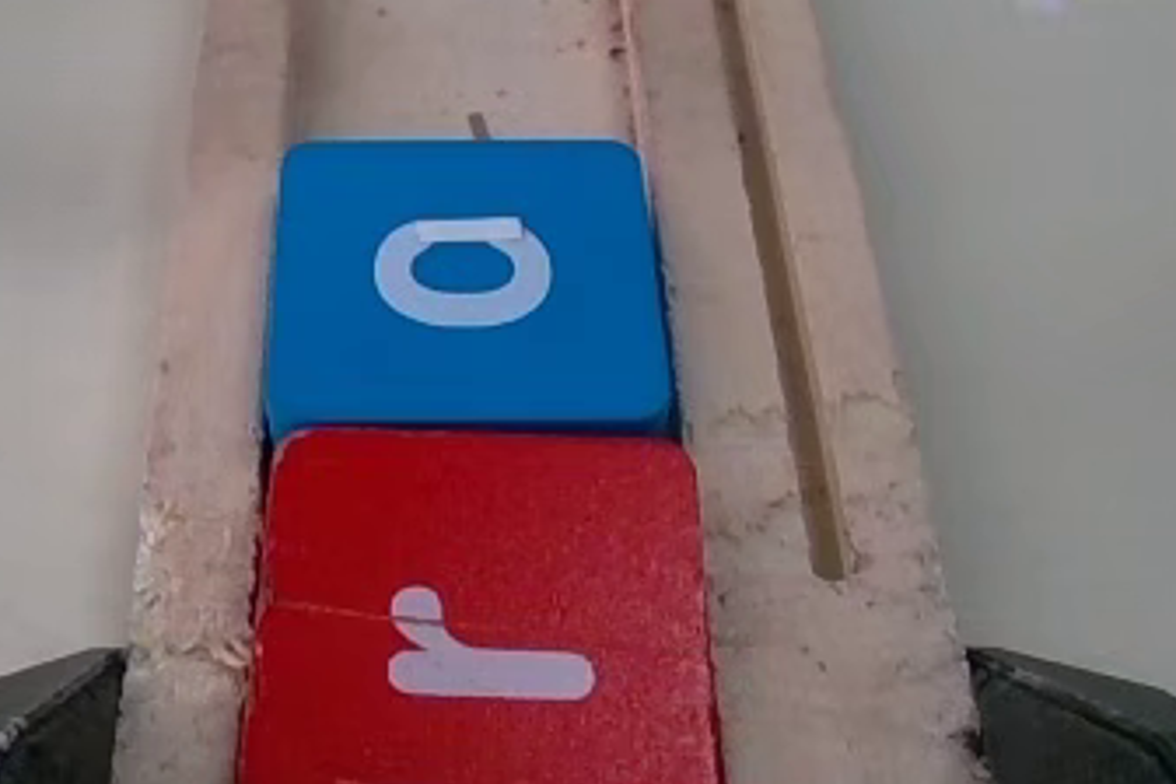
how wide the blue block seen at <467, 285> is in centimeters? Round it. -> 3 cm
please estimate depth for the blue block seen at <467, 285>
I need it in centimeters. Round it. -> 11 cm
